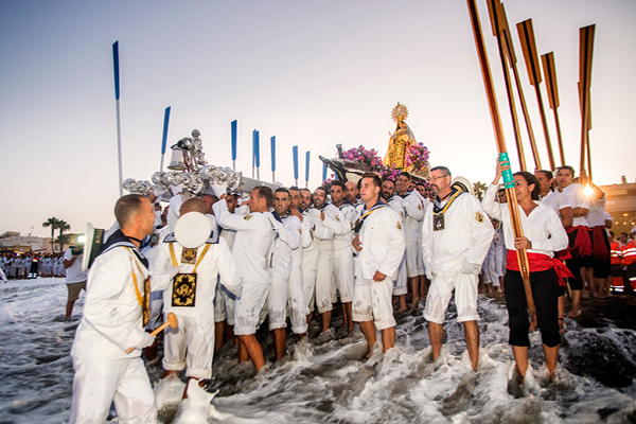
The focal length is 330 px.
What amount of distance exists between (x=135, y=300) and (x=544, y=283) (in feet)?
12.2

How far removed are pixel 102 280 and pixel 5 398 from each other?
10.1ft

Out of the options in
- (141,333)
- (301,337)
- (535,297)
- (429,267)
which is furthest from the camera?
(301,337)

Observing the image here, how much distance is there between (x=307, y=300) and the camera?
521 centimetres

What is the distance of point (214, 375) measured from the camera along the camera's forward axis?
163 inches

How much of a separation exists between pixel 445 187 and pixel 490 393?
222 centimetres

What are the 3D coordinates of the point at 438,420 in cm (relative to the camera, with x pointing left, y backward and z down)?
(-99, -276, 172)

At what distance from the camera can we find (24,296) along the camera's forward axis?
12219 millimetres

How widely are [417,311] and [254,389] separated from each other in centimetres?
391

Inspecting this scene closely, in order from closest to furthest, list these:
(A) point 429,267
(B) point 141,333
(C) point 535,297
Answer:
(B) point 141,333, (C) point 535,297, (A) point 429,267

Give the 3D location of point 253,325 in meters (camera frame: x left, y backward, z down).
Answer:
(0.77, -4.00, 1.37)

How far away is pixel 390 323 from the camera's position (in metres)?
4.00

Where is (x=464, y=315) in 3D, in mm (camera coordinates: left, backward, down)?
(-1589, -3615, 1119)

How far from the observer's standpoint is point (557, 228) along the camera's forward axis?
356 cm

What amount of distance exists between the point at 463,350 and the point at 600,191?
4.04 m

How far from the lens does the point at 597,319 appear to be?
5.36m

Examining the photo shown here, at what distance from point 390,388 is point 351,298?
2295 mm

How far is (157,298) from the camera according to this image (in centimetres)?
503

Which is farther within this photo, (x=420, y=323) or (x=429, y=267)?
(x=420, y=323)

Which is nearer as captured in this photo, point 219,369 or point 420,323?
point 219,369

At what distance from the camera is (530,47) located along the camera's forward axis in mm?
4875

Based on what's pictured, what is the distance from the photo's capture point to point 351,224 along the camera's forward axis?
18.7ft
